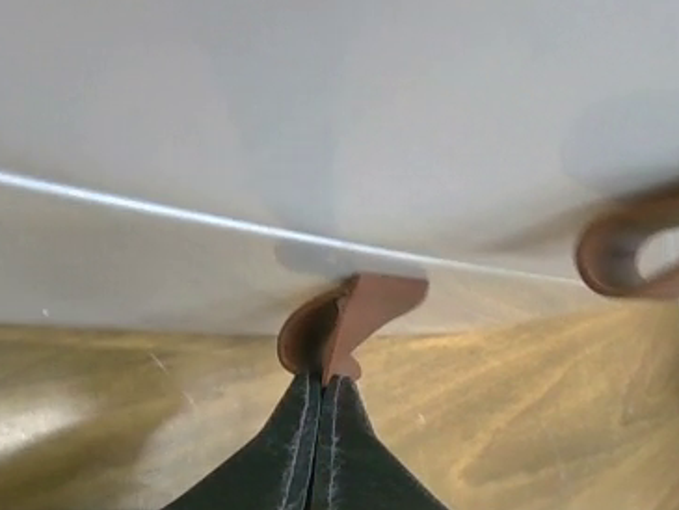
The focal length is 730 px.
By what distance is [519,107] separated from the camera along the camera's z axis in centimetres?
6.5

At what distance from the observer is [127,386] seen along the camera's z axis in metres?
0.16

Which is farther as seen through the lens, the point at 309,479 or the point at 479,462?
the point at 479,462

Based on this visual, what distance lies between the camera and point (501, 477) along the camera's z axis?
0.841 feet

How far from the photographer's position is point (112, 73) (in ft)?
0.18

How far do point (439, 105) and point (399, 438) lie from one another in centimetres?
17.3

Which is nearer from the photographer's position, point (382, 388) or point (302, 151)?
point (302, 151)

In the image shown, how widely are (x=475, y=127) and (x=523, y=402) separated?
22.9cm

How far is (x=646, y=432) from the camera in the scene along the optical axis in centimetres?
35.7

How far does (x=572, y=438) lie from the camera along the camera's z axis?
30.0cm

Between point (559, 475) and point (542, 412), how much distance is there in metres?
0.03

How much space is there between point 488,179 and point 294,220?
0.080 feet

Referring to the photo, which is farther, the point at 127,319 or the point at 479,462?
the point at 479,462

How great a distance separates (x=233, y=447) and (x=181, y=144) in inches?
4.93

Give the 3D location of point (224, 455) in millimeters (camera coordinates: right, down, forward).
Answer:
(-28, 49, 175)

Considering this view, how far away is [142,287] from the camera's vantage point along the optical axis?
0.12 m

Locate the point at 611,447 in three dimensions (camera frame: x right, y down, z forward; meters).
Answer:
(0.124, 0.088, 0.324)

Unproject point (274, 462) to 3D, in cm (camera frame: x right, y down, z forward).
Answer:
(-0.9, 2.8, 9.7)

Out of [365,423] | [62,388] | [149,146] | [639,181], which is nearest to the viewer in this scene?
[149,146]

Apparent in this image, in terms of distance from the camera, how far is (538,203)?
94 mm

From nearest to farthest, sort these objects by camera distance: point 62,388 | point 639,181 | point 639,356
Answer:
point 639,181
point 62,388
point 639,356

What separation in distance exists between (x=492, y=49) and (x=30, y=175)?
0.04 meters

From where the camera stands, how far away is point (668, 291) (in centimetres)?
9.6
